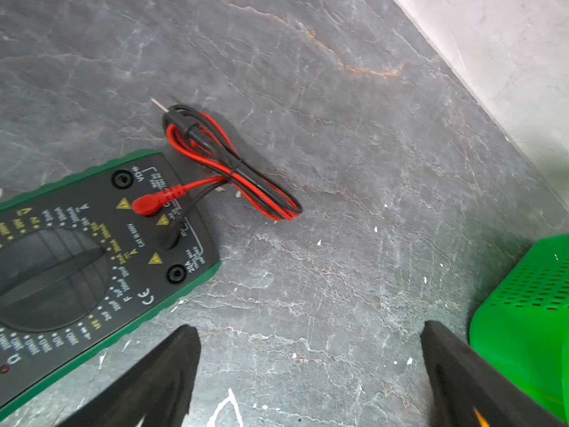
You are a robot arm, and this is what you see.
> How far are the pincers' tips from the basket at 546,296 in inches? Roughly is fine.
9 in
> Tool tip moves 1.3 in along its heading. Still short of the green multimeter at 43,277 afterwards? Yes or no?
no
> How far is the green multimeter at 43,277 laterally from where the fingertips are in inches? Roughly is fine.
left by 5 in
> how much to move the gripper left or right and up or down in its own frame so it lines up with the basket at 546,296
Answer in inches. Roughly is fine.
right by 8 in, down by 3 in
